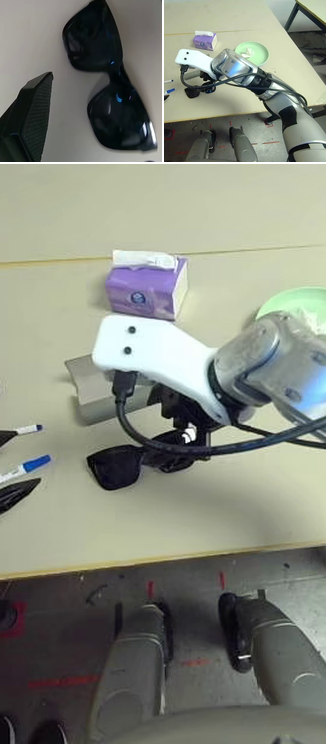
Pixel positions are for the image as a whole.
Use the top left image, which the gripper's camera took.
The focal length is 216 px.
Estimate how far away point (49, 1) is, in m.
0.211
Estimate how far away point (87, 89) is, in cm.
20.1
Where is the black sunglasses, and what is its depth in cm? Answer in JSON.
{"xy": [92, 41], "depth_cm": 18.8}
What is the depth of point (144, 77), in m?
0.205
